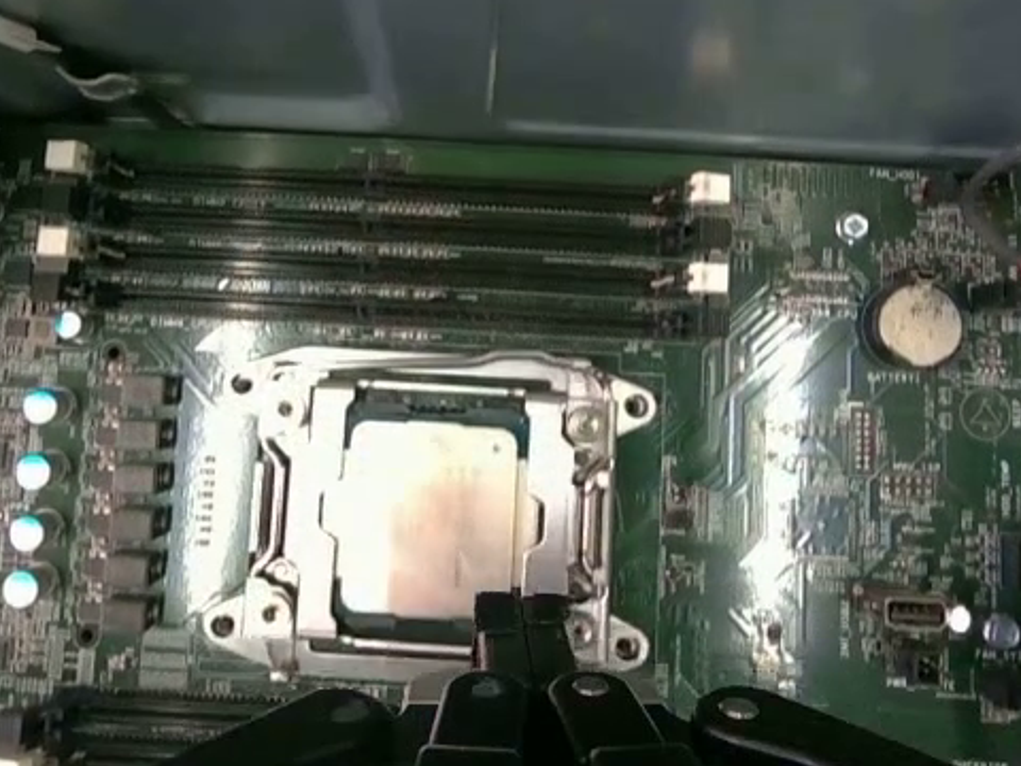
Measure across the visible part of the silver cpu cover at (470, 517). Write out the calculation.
Physical span ≈ 8.1 cm
Edges: (253, 510), (608, 523)
Span in the image = √((608 − 253)² + (523 − 510)²) = 355 px
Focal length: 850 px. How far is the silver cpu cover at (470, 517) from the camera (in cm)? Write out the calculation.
Distance = focal length × physical span ÷ span in the image = 850 × 8.1 ÷ 355 = 19.4 cm
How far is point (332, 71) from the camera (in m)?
0.182
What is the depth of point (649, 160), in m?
0.206
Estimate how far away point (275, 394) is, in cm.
19.8
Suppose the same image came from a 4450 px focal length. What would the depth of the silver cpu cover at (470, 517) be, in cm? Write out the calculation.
Distance = focal length × physical span ÷ span in the image = 4450 × 8.1 ÷ 355 = 101.5 cm
